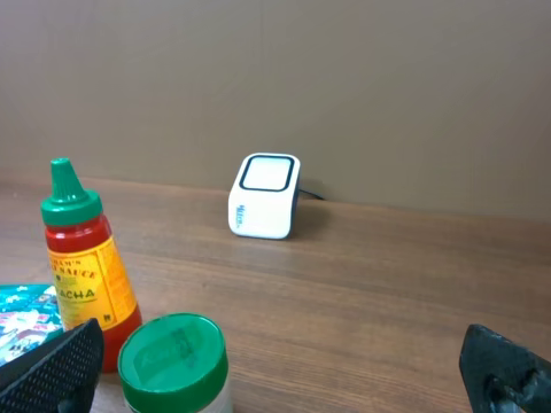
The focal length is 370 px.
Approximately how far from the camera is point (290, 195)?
1.685 feet

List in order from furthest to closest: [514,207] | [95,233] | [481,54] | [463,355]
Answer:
[514,207], [481,54], [95,233], [463,355]

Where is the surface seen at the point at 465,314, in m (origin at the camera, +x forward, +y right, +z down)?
(0.378, 0.196, 0.112)

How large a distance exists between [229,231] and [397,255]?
23.9 centimetres

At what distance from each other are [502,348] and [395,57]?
52.2 cm

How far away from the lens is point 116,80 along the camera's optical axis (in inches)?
26.14

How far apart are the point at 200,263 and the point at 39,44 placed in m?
0.534

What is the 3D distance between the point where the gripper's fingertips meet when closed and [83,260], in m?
0.230

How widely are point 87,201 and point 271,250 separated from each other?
0.270 metres

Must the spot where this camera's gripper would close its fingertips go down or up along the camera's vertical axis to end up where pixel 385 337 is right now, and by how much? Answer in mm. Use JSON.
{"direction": "down", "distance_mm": 90}

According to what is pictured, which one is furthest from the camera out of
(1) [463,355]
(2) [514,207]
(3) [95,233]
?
(2) [514,207]

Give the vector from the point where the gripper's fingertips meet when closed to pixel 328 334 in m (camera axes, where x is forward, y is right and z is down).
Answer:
(0.262, 0.050, 0.088)

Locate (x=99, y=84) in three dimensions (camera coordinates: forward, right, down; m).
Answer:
(0.676, -0.319, -0.221)

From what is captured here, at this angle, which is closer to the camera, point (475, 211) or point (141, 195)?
point (475, 211)

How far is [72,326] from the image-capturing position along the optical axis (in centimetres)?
29.4

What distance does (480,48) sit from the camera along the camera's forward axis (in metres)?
0.490

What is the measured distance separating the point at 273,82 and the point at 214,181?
215 mm

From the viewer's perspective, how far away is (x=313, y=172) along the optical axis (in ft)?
2.069

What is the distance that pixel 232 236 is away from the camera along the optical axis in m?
0.536

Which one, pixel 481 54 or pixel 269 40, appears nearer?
pixel 481 54

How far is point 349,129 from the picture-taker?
0.583 metres

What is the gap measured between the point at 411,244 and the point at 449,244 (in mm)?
51

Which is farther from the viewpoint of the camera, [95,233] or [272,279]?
[272,279]

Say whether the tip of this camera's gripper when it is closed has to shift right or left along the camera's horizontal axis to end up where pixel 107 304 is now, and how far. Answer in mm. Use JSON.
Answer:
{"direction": "left", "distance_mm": 133}

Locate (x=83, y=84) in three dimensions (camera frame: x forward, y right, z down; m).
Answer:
(0.685, -0.352, -0.225)

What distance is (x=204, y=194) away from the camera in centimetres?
67.5

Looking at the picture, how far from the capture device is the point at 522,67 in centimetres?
48.4
